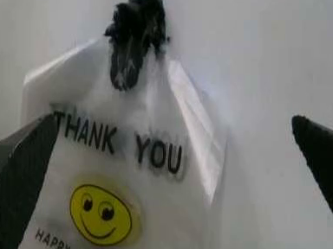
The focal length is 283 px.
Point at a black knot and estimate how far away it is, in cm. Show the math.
Location: (133, 35)
Edge pixels: (108, 42), (167, 34)
Size in the image = √((167 - 108)² + (42 - 34)²) = 60 px
Real size ≈ 8.9 cm
Distance from the camera = focal length · real size / size in the image = 283 · 8.9 / 60 = 42.0 cm
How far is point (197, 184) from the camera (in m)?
0.340
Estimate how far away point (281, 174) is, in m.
0.369
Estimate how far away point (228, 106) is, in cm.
39.7
